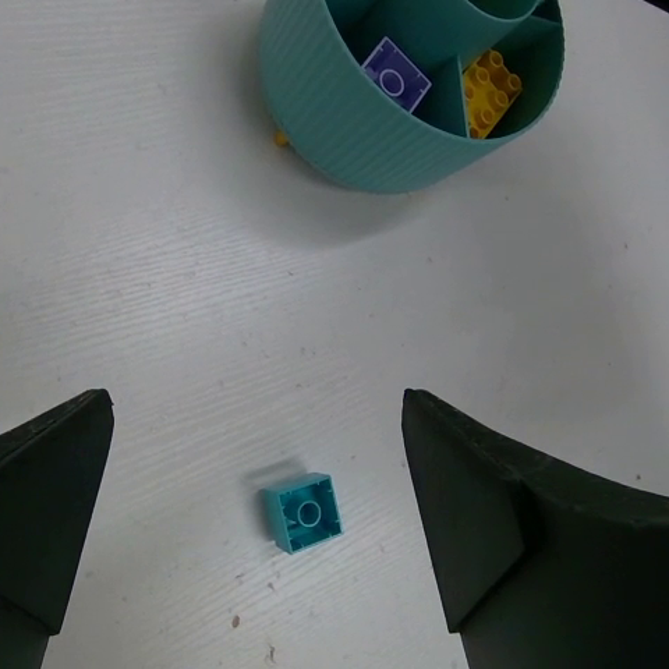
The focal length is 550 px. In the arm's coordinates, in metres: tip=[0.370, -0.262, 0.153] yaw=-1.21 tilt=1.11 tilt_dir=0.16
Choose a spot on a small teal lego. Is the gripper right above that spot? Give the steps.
Small teal lego: at (303, 512)
Spot straight below the gripper: (161, 421)
Gap right in the picture ~ 0.074 m
Gap up in the picture ~ -0.047 m
Picture right, in the arm's axes = (cos(yaw), sin(yaw)) = (cos(-1.21), sin(-1.21)) = (0.353, -0.936)
Picture up, in the arm's axes = (-sin(yaw), cos(yaw)) = (0.936, 0.353)
Move = gap right * picture right + gap up * picture up = 0.074 * (0.353, -0.936) + (-0.047) * (0.936, 0.353) = (-0.018, -0.086) m
Goal = tip + move = (0.370, -0.262) + (-0.018, -0.086) = (0.352, -0.348) m
Distance to move = sqrt((-0.018)**2 + (-0.086)**2) = 0.088 m
Lined up (within 0.02 m)? 0.088 >= 0.02, so no
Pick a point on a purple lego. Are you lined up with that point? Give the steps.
Purple lego: at (396, 73)
Spot straight below the gripper: (161, 421)
Gap right in the picture ~ 0.088 m
Gap up in the picture ~ 0.160 m
Picture right, in the arm's axes = (cos(yaw), sin(yaw)) = (cos(-1.21), sin(-1.21)) = (0.353, -0.936)
Picture up, in the arm's axes = (-sin(yaw), cos(yaw)) = (0.936, 0.353)
Move = gap right * picture right + gap up * picture up = 0.088 * (0.353, -0.936) + 0.160 * (0.936, 0.353) = (0.181, -0.026) m
Goal = tip + move = (0.370, -0.262) + (0.181, -0.026) = (0.551, -0.288) m
Distance to move = sqrt(0.181**2 + (-0.026)**2) = 0.183 m
Lined up (within 0.02 m)? 0.183 >= 0.02, so no
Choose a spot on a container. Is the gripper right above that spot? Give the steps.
Container: at (382, 140)
Spot straight below the gripper: (161, 421)
Gap right in the picture ~ 0.086 m
Gap up in the picture ~ 0.131 m
Picture right, in the arm's axes = (cos(yaw), sin(yaw)) = (cos(-1.21), sin(-1.21)) = (0.353, -0.936)
Picture up, in the arm's axes = (-sin(yaw), cos(yaw)) = (0.936, 0.353)
Move = gap right * picture right + gap up * picture up = 0.086 * (0.353, -0.936) + 0.131 * (0.936, 0.353) = (0.153, -0.034) m
Goal = tip + move = (0.370, -0.262) + (0.153, -0.034) = (0.523, -0.296) m
Distance to move = sqrt(0.153**2 + (-0.034)**2) = 0.157 m
Lined up (within 0.02 m)? 0.157 >= 0.02, so no
